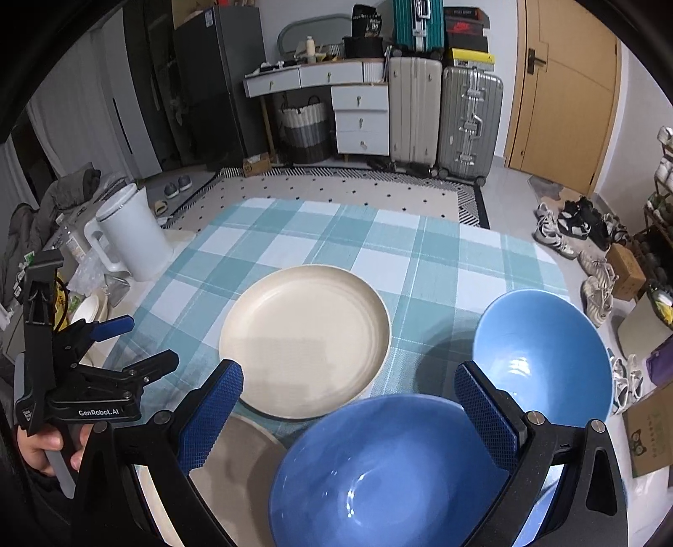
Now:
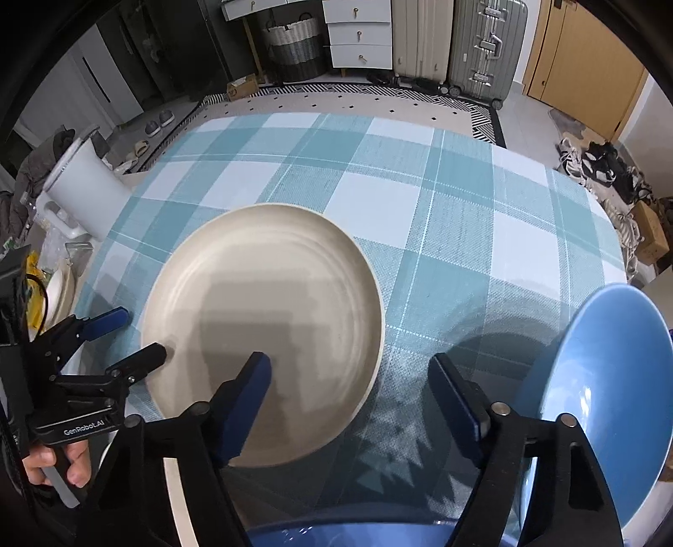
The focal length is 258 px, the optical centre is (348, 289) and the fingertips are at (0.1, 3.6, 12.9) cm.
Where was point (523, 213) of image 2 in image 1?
[480, 268]
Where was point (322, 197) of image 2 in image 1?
[347, 263]
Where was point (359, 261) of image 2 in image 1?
[376, 300]
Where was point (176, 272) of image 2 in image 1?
[245, 306]
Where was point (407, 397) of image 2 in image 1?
[405, 377]
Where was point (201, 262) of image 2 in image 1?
[265, 300]
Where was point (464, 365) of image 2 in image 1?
[441, 358]
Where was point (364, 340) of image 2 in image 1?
[378, 343]
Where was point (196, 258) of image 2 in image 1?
[260, 297]
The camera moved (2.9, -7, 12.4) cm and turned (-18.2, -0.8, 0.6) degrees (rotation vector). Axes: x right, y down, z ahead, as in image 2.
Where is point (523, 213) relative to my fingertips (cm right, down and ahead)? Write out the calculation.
Same point in image 1: (480, 268)
Lens distortion: too large to triangulate
Estimated depth ≈ 21.9 cm
Right of the camera ≈ 18.7 cm
Down from the camera ≈ -8.0 cm
From the fingertips = (right, down, depth) − fingertips = (18.7, -8.0, 21.9) − (0.1, 3.6, 12.9) = (18.6, -11.6, 9.0) cm
Between the fingers? no
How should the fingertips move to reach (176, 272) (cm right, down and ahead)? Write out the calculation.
Same point in image 1: (245, 306)
Lens distortion: too large to triangulate
Estimated depth ≈ 21.0 cm
Right of the camera ≈ -16.8 cm
Down from the camera ≈ -1.7 cm
From the fingertips = (right, down, depth) − fingertips = (-16.8, -1.7, 21.0) − (0.1, 3.6, 12.9) = (-16.9, -5.3, 8.1) cm
Between the fingers? no
